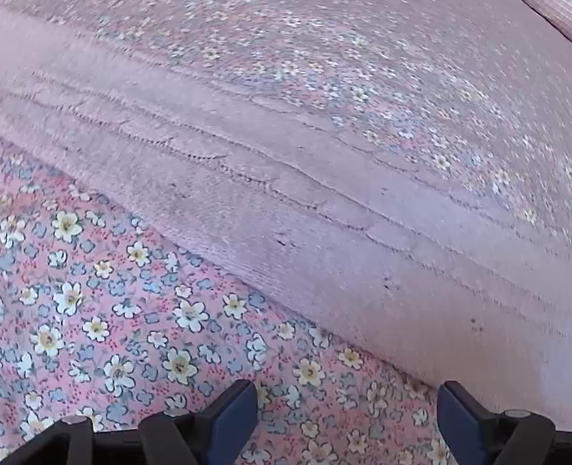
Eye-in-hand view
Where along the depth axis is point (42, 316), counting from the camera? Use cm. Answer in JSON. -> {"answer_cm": 15.9}
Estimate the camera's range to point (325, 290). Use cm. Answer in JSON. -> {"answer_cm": 20.9}
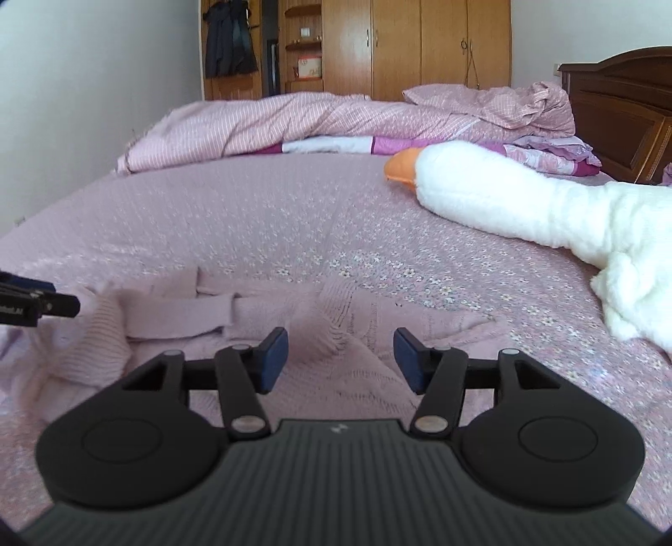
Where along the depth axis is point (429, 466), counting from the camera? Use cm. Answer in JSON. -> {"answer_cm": 4.5}
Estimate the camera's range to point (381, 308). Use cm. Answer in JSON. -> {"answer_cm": 29.0}
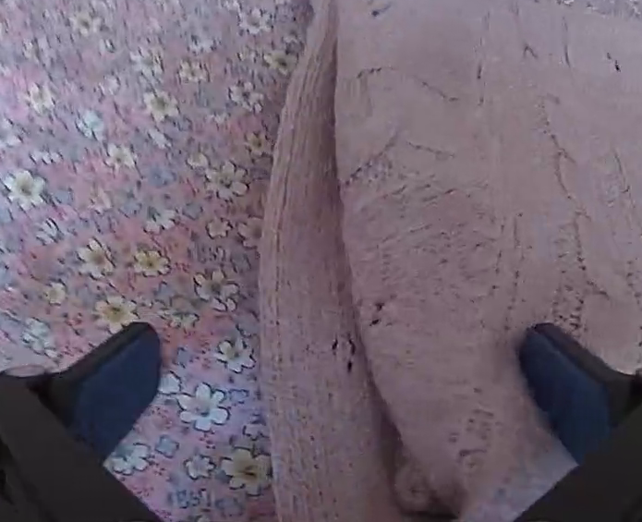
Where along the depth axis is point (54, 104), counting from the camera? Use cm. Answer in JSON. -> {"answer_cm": 22.2}
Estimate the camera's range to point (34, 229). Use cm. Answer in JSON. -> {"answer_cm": 20.1}
